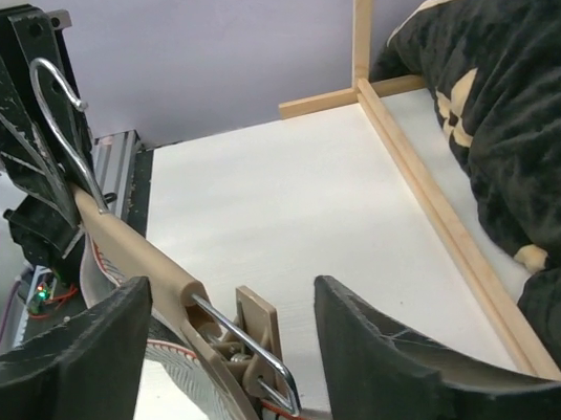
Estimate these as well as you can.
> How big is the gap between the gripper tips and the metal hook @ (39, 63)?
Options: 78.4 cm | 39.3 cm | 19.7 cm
19.7 cm
